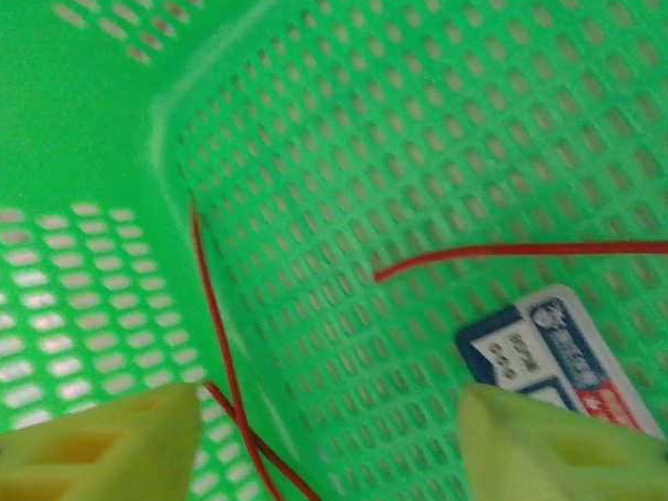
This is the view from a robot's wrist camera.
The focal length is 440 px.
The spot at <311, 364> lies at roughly 6 in from the camera.
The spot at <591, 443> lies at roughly 3 in from the camera.
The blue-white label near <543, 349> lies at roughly 5 in from the camera.
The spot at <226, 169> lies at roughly 6 in from the camera.
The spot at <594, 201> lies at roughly 4 in from the camera.
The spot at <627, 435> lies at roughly 3 in from the camera.
